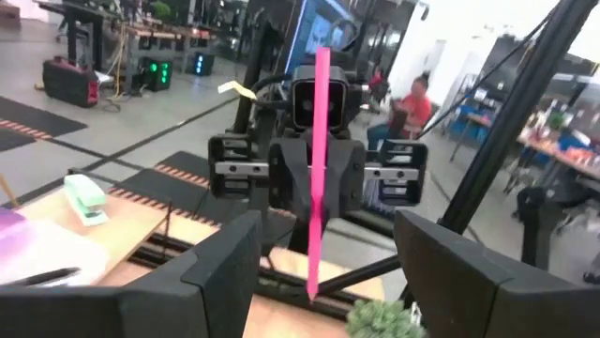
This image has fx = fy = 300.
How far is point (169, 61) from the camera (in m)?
4.717
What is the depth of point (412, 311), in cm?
60.6
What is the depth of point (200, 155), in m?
3.090
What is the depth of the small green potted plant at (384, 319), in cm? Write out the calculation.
Actual size: about 11.3 cm
Endpoints: (347, 319), (412, 319)
Size in pixels = 412 - 347 = 65 px
Depth = focal length * actual size / size in pixels = 300 * 11.3 / 65 = 52.2 cm
